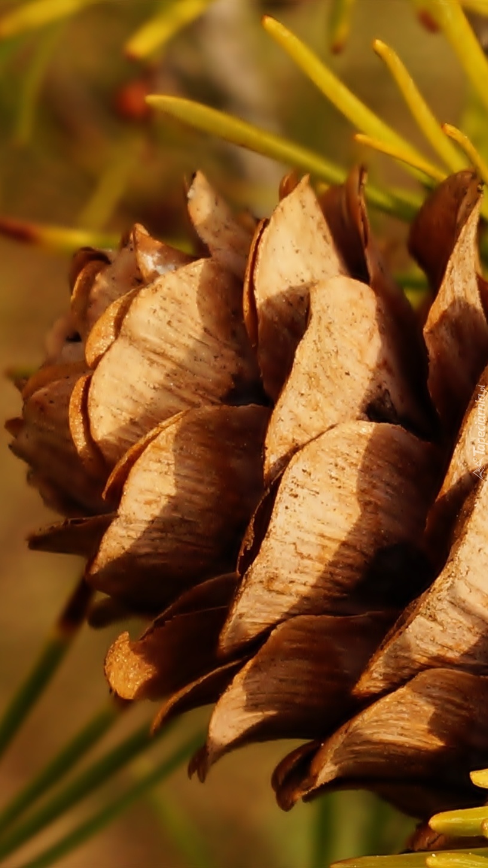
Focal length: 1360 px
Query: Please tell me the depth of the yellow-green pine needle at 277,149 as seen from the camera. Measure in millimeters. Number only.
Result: 76
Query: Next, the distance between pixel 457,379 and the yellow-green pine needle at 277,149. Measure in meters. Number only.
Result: 0.018
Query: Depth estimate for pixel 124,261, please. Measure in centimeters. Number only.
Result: 7.4
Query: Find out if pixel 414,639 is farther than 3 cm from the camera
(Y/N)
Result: Y
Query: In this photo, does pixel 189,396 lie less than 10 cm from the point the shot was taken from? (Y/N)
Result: Y
